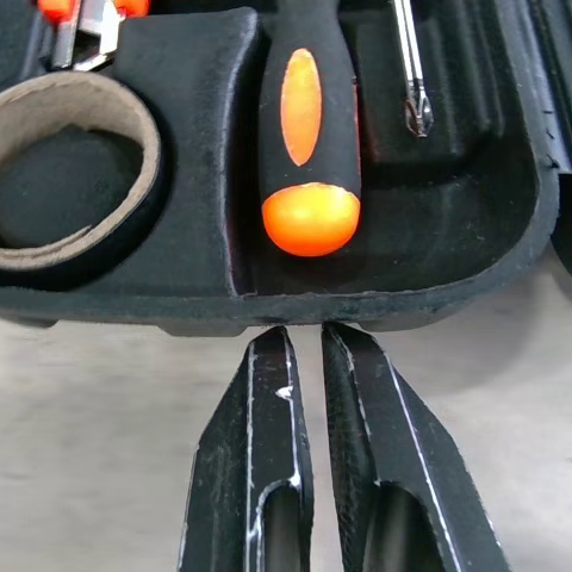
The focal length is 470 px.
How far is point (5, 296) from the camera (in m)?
0.109
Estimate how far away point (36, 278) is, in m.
0.117
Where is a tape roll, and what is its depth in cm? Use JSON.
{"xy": [53, 179], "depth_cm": 13.2}
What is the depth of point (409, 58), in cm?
12.8
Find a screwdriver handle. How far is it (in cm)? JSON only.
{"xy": [310, 179], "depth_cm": 11.5}
